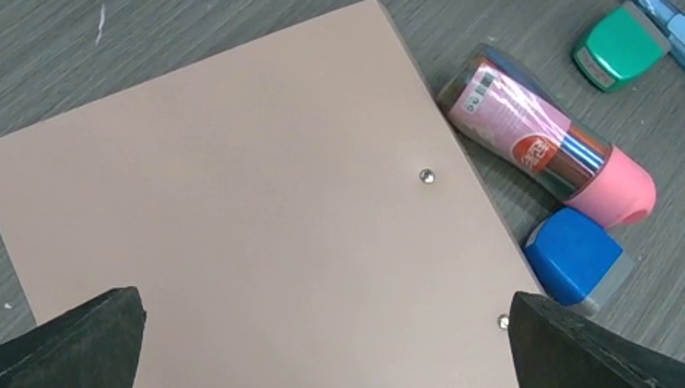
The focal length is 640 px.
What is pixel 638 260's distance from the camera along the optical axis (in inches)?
15.02

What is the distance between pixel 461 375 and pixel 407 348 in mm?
31

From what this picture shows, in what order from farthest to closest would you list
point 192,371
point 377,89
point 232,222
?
point 377,89
point 232,222
point 192,371

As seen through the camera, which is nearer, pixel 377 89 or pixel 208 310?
pixel 208 310

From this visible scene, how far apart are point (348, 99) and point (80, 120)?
5.60 inches

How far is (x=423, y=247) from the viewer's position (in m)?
0.338

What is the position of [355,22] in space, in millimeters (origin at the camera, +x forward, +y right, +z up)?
(369, 7, 97)

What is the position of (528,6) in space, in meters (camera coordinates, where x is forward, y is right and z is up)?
(0.428, 0.123, 0.123)

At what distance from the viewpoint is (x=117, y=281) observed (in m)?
0.311

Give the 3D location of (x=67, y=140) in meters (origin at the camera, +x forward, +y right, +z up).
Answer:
(0.326, -0.141, 0.027)

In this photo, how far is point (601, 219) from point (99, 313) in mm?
301

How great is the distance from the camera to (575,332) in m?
0.112

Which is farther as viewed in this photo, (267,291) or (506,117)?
(506,117)

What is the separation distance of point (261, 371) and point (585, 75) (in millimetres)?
279

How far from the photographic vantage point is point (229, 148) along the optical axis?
0.338 metres

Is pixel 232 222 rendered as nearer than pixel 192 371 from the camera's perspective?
No

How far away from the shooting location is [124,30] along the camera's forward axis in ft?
1.175

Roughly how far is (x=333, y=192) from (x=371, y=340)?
79 millimetres

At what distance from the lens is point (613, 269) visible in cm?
35.0

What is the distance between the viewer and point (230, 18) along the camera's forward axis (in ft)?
1.233

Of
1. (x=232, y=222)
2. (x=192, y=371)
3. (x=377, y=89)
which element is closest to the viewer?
(x=192, y=371)

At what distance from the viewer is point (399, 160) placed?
0.349m

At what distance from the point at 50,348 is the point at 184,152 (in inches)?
9.40
